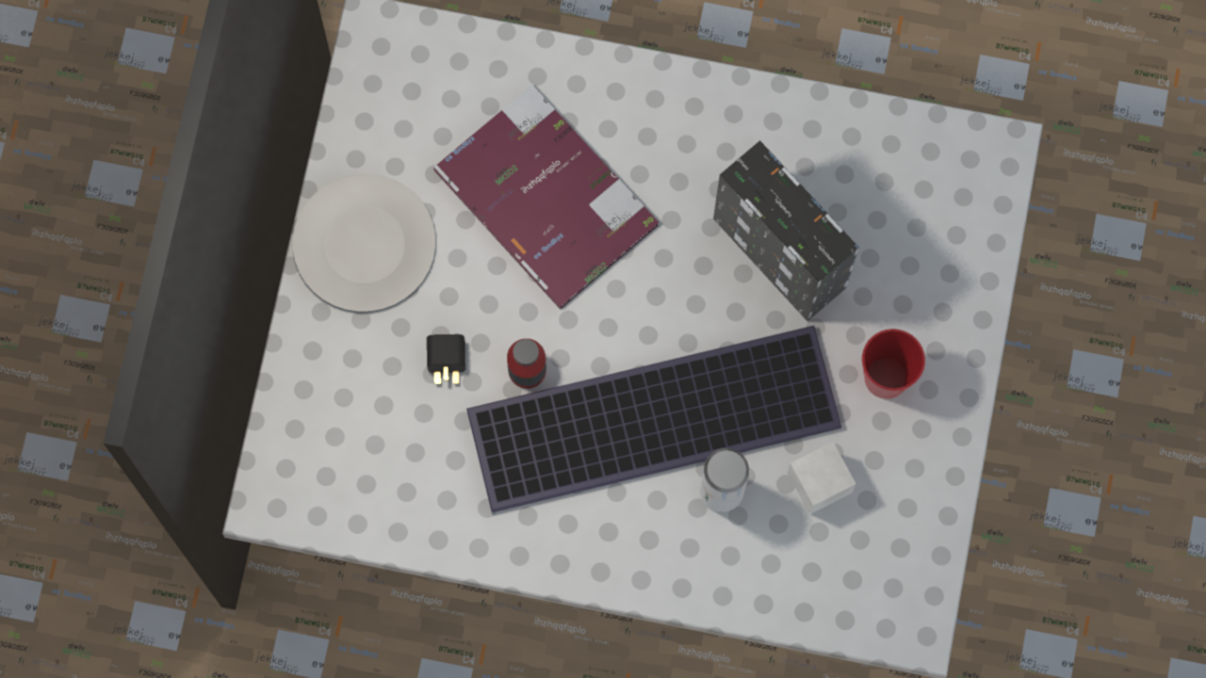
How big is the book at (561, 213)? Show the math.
Physical size ≈ 23.6 cm
Opposite edges: (482, 126), (610, 266)
Apparent size = √((610 - 482)² + (266 - 126)²) = 190 px
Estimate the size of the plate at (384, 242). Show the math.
Physical size ≈ 17.2 cm
Opposite edges: (293, 242), (434, 242)
Apparent size = 434 - 293 = 141 px
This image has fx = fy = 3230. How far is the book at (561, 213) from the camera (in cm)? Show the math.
Depth = focal length · physical size / apparent size = 3230 · 23.6 / 190 = 401.2 cm
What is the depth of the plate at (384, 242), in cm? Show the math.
Depth = focal length · physical size / apparent size = 3230 · 17.2 / 141 = 394.0 cm
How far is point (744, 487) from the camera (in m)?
3.785
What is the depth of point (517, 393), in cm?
390.9
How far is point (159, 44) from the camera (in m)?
4.647
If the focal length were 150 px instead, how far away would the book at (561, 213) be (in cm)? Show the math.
Depth = focal length · physical size / apparent size = 150 · 23.6 / 190 = 18.6 cm
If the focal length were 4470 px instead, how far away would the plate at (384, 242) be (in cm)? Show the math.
Depth = focal length · physical size / apparent size = 4470 · 17.2 / 141 = 545.3 cm
